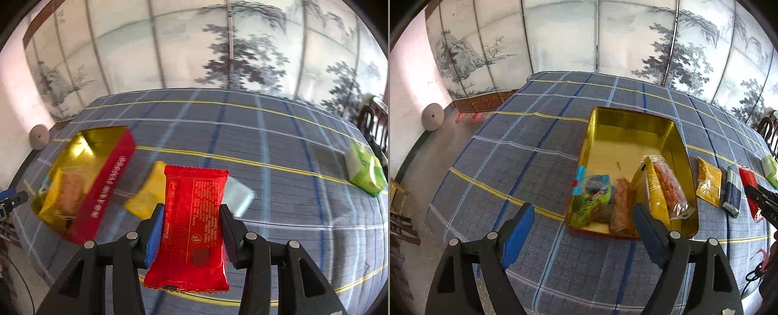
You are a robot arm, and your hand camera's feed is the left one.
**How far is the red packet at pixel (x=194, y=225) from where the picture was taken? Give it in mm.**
104mm

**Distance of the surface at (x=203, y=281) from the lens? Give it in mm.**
81mm

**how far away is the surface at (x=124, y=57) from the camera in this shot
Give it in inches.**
31in

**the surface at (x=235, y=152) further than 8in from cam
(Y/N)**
Y

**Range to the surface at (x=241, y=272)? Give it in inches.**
5in

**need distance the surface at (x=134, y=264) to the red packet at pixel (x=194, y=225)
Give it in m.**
0.06m

